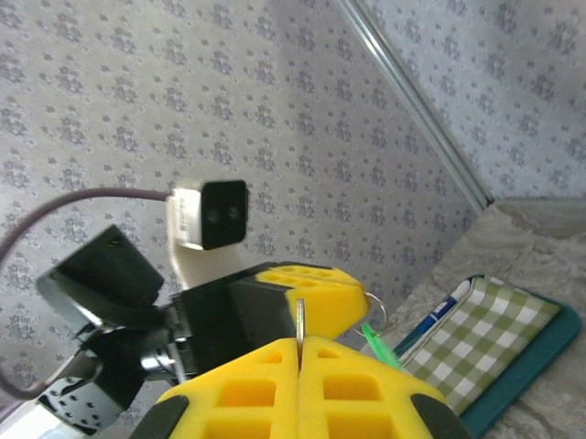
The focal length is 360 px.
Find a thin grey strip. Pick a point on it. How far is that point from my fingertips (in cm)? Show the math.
Where the fingertips would meet: at (298, 355), depth ≈ 9.3 cm
Thin grey strip: at (422, 110), depth ≈ 80.6 cm
Forward = object depth - fingertip depth = 80.6 - 9.3 = 71.3 cm
Right of the fingertips ≈ 29.0 cm
Down from the fingertips ≈ -28.4 cm
Total distance = sqrt(forward^2 + right^2 + down^2) = sqrt(71.3^2 + 29.0^2 + (-28.4)^2) = 82.0 cm
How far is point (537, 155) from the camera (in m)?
0.687
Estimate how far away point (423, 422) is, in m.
0.055
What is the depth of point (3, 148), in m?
0.586
